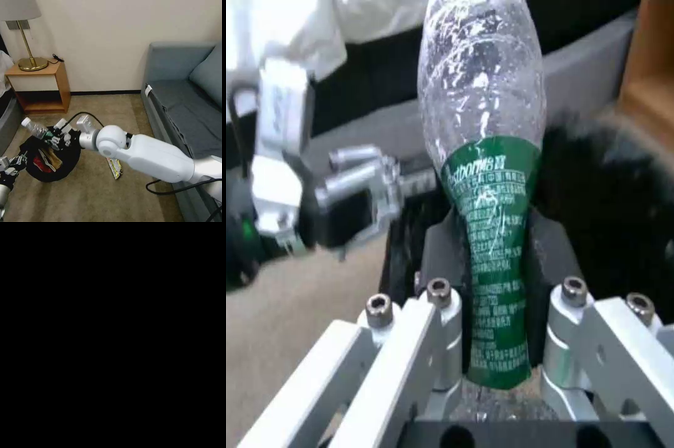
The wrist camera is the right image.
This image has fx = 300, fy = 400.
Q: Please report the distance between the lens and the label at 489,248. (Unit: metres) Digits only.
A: 0.105
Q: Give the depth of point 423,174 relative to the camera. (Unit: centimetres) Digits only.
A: 25.8
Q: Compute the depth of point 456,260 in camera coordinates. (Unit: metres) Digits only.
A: 0.097
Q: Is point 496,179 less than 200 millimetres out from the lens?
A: yes
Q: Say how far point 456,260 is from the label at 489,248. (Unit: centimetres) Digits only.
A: 1.5
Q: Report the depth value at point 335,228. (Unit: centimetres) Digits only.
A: 22.4
